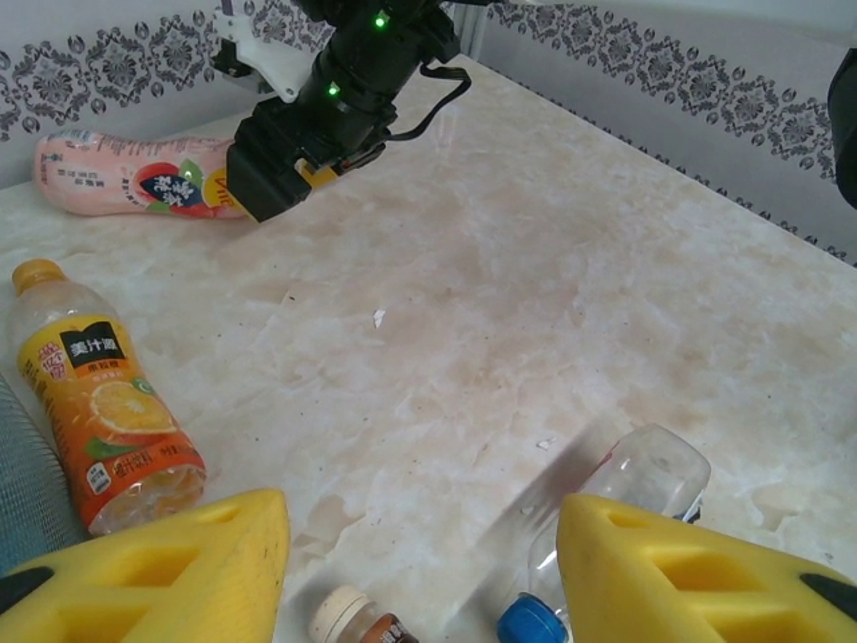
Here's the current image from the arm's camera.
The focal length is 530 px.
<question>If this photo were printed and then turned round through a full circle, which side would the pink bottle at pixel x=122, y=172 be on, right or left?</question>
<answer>left</answer>
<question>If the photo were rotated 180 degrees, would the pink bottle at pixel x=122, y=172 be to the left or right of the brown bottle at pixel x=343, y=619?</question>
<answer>right</answer>
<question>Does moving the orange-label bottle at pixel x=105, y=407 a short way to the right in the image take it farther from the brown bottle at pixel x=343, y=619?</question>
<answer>no</answer>
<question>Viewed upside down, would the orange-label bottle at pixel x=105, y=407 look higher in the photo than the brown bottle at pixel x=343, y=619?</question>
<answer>no</answer>
